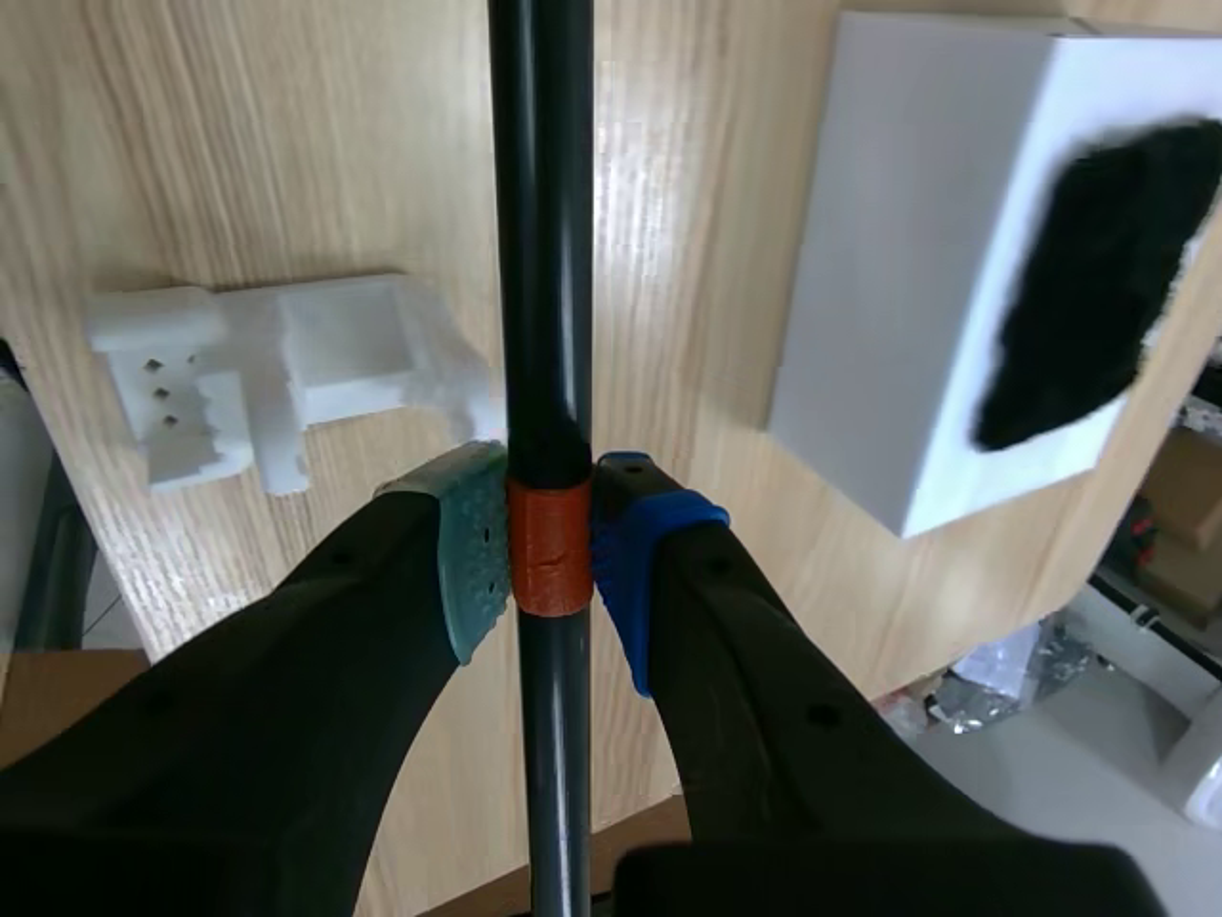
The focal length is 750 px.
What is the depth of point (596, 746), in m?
0.387
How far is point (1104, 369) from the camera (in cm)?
23.5
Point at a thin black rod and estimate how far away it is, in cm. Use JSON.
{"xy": [543, 230], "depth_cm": 8.9}
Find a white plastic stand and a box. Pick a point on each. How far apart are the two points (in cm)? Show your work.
White plastic stand: pixel (289, 373), depth: about 17.8 cm
Box: pixel (900, 289), depth: about 22.8 cm
Offset in the image plane: about 16.8 cm
Depth offset = 22.8 - 17.8 = 5.0 cm
Straight-line distance = sqrt(offset in the image plane^2 + depth offset^2) = sqrt(16.8^2 + 5.0^2) = 17.5 cm
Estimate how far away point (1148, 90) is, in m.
0.193
